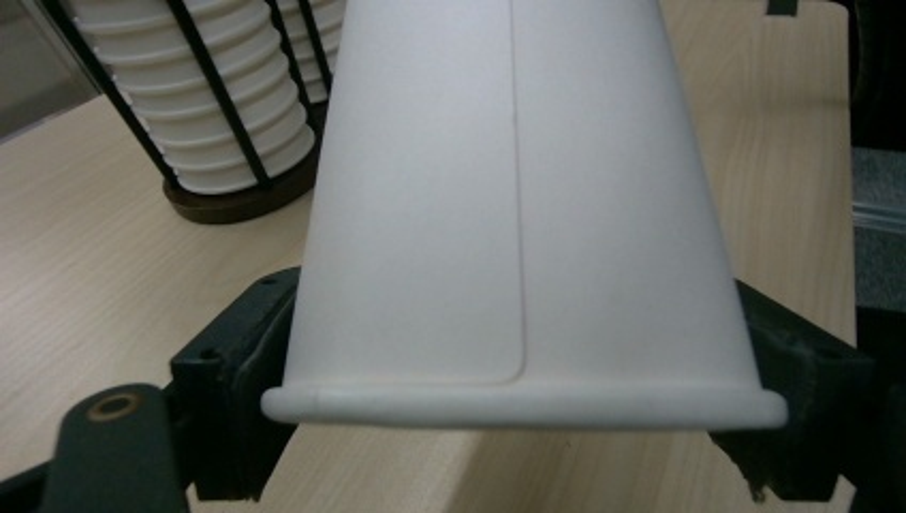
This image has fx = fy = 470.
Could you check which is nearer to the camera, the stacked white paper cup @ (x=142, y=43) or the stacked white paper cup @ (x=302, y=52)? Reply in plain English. The stacked white paper cup @ (x=142, y=43) is in front.
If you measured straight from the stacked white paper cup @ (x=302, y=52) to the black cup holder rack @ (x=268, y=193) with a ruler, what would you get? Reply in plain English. That's roughly 4.2 inches.
